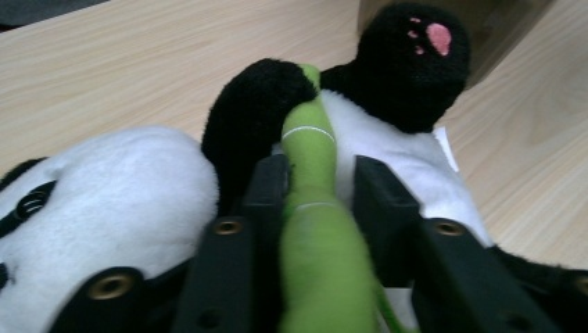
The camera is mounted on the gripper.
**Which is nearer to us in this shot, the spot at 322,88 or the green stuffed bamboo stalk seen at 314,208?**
The green stuffed bamboo stalk seen at 314,208.

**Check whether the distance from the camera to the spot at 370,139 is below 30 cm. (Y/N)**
Y.

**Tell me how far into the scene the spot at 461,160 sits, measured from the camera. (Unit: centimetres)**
22.8 cm.

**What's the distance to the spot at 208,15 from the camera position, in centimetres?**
30.5 cm.

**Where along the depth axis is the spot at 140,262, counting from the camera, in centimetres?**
7.5 cm.

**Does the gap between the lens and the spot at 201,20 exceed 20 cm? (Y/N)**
Y.

